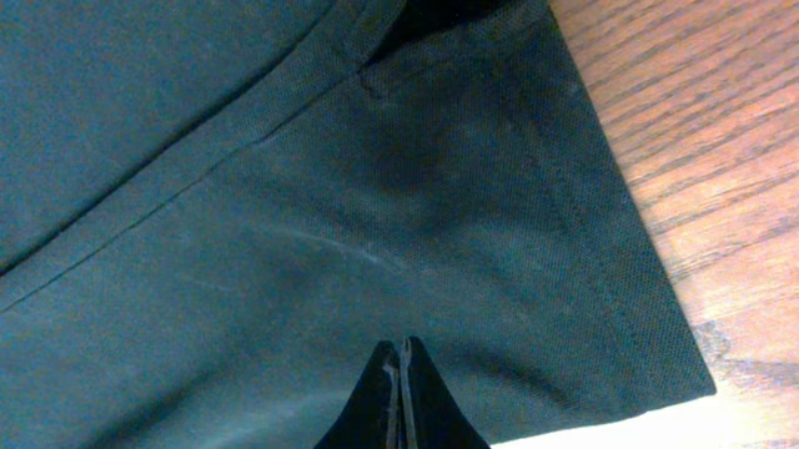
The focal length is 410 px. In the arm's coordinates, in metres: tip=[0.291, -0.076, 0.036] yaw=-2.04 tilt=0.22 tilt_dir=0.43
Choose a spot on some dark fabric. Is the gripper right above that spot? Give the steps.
Dark fabric: pixel (390, 203)
Where the gripper would land: (420, 281)
Offset right in the picture ≈ -0.010 m
Offset up in the picture ≈ 0.027 m
Picture right, in the arm's axes = (cos(yaw), sin(yaw)) = (cos(-2.04), sin(-2.04)) = (-0.452, -0.892)
Picture up, in the arm's axes = (-sin(yaw), cos(yaw)) = (0.892, -0.452)
Move = offset right * picture right + offset up * picture up = -0.010 * (-0.452, -0.892) + 0.027 * (0.892, -0.452) = (0.029, -0.003) m
New position = tip + move = (0.291, -0.076) + (0.029, -0.003) = (0.320, -0.079) m
Length of the move = sqrt(0.029^2 + (-0.003)^2) = 0.029 m
Lined up (within 0.02 m)? 0.029 >= 0.02, so no
